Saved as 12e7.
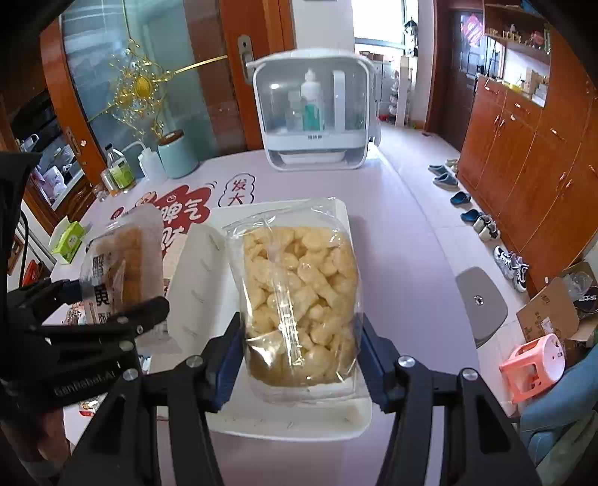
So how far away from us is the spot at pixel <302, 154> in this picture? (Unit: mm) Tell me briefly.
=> That's 491 millimeters.
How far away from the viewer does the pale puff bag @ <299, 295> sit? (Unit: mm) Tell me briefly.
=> I'd estimate 102 millimeters.
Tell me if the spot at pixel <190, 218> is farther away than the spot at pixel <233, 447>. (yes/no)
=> yes
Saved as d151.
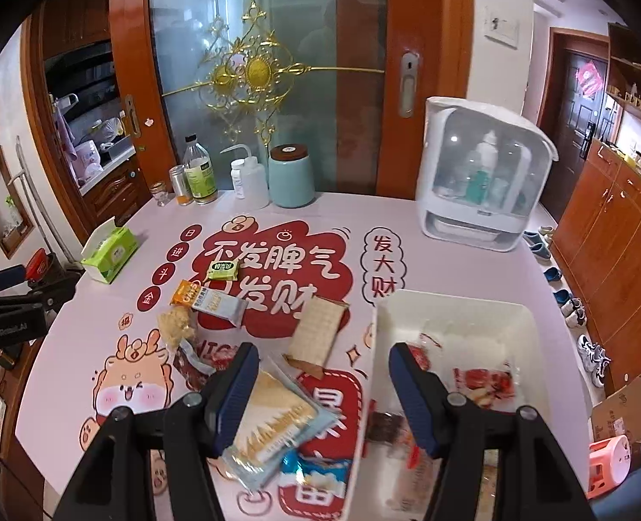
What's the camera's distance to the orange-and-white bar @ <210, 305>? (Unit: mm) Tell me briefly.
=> It's roughly 377 millimeters from the lens.
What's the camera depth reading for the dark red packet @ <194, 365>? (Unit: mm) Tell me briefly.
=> The camera is 307 millimeters from the dark red packet @ <194, 365>.
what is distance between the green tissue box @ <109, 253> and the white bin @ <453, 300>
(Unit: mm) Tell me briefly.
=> I get 656 millimeters.
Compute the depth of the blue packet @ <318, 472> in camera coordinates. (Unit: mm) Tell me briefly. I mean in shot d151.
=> Depth: 215 millimeters.
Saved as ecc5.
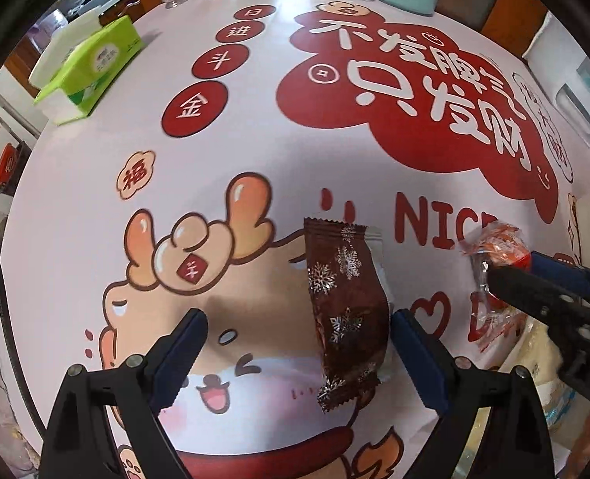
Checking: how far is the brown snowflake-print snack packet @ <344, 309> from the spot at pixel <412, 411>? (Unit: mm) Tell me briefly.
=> Looks like 85 millimeters.
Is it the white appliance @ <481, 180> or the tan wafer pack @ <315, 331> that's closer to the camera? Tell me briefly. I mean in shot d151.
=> Looks like the tan wafer pack.
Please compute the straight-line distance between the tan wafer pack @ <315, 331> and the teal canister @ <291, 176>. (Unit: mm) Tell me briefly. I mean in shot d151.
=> Close to 347 millimeters.
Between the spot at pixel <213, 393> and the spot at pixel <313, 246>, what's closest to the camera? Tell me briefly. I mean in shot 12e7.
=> The spot at pixel <213, 393> is closest.
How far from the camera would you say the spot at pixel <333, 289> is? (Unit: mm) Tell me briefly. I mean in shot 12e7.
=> Estimated at 103 millimeters.
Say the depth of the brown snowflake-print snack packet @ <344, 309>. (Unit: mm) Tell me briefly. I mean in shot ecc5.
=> About 92 millimeters from the camera.
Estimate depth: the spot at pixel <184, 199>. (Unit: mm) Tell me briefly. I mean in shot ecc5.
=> Depth: 130 millimeters.
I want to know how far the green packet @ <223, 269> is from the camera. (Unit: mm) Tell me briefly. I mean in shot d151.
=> About 451 millimeters from the camera.
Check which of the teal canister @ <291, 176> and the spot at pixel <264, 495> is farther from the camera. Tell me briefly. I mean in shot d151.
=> The teal canister @ <291, 176> is the farther one.
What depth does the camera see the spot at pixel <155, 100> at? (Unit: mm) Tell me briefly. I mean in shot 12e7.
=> 472 millimeters, roughly.
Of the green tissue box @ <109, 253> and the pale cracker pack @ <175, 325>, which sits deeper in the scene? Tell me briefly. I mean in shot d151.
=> The green tissue box is further away.
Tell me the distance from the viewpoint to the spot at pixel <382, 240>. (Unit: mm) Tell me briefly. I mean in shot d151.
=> The camera is 521 millimeters from the spot at pixel <382, 240>.
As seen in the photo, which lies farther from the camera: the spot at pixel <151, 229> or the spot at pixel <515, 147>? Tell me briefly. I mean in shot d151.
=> The spot at pixel <151, 229> is further away.
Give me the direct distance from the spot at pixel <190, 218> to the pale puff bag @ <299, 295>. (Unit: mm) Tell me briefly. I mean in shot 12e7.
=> The distance is about 453 millimeters.
